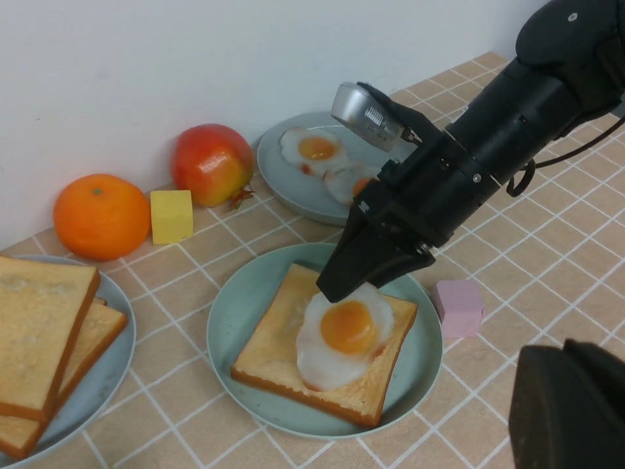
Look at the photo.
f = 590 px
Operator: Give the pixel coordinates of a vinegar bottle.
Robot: Vinegar bottle not visible.
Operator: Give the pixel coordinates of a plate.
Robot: 239,312
